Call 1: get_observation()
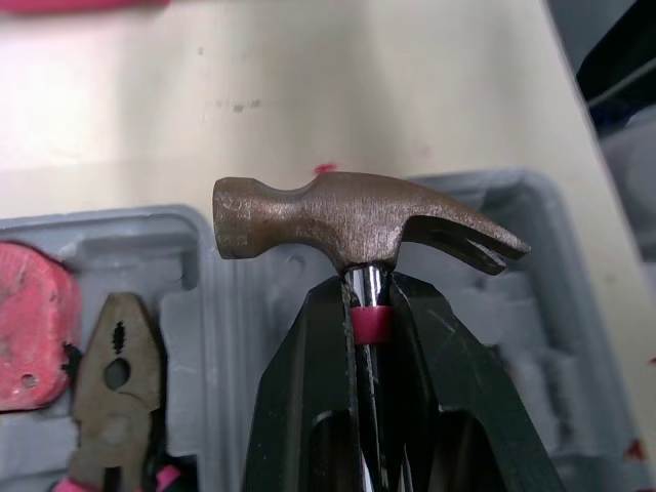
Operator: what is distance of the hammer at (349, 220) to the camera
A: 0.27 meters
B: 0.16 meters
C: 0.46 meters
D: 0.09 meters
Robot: D
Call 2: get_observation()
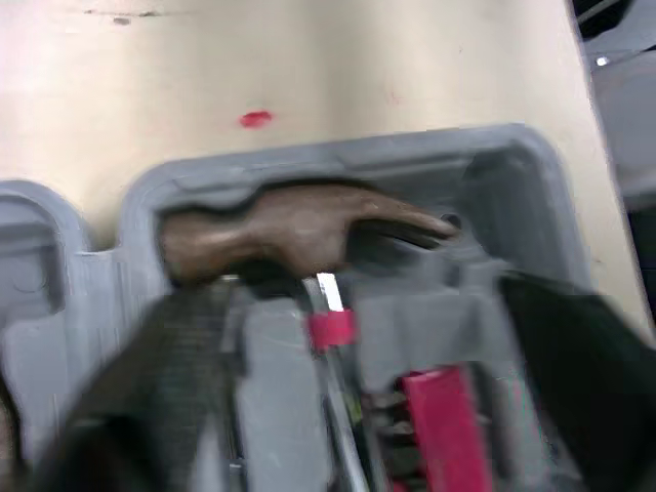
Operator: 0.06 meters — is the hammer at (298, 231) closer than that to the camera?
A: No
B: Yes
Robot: A
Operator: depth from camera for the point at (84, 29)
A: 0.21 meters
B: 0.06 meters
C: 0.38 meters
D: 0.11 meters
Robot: D
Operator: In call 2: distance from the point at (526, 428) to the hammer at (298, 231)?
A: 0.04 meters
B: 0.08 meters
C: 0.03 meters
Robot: B
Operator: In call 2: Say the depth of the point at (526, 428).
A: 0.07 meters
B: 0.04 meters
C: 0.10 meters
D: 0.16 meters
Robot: C
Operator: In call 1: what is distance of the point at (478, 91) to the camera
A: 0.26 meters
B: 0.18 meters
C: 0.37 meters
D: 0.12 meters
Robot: B
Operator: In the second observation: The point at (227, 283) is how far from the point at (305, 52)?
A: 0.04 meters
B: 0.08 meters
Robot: B
